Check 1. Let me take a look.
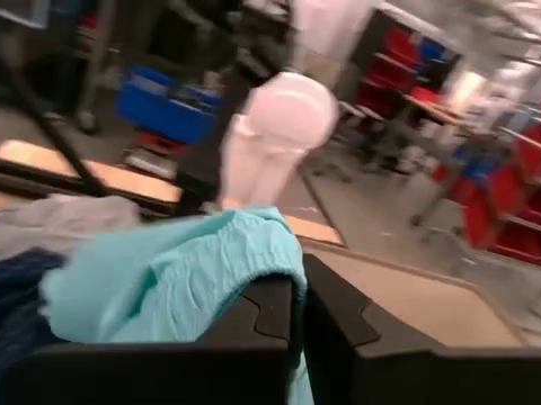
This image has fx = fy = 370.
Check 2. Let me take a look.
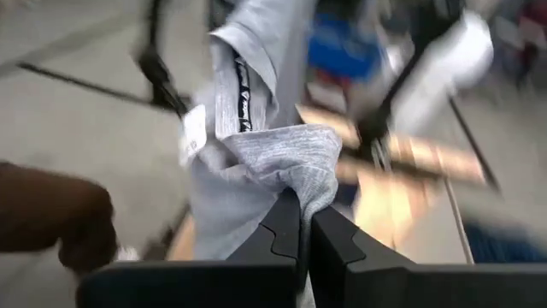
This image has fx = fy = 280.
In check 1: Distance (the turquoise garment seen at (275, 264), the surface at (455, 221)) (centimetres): 387
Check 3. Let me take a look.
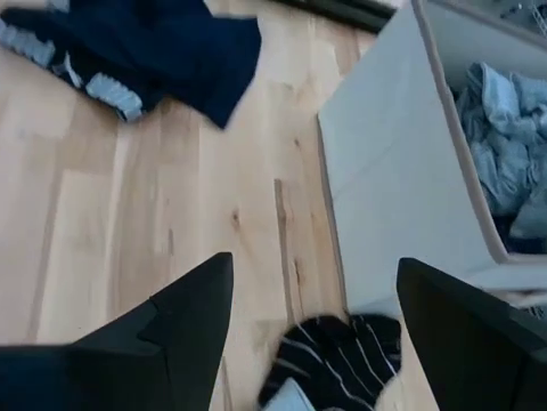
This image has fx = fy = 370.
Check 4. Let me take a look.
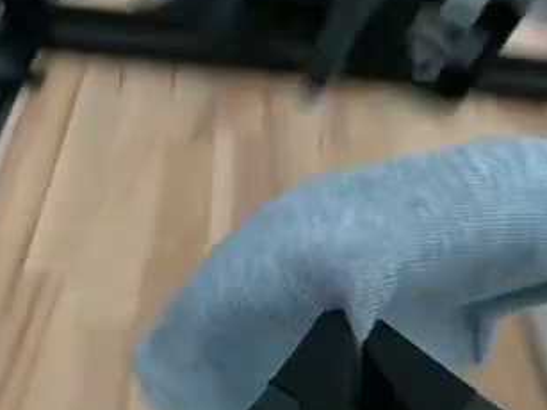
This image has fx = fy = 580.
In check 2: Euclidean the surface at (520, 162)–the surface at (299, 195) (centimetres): 307
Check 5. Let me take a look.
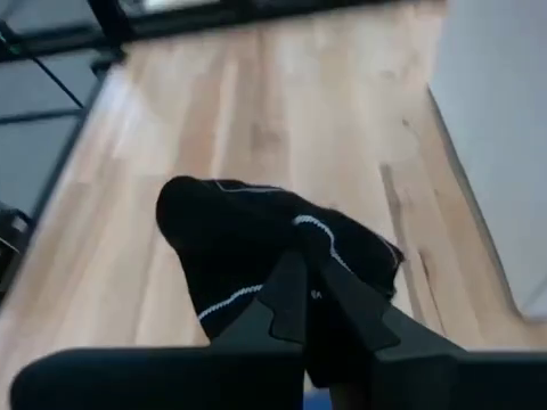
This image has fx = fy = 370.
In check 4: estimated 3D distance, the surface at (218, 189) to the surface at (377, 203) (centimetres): 39
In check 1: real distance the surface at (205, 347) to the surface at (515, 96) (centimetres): 375
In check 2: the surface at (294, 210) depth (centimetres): 9
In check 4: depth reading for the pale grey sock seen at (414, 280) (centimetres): 11
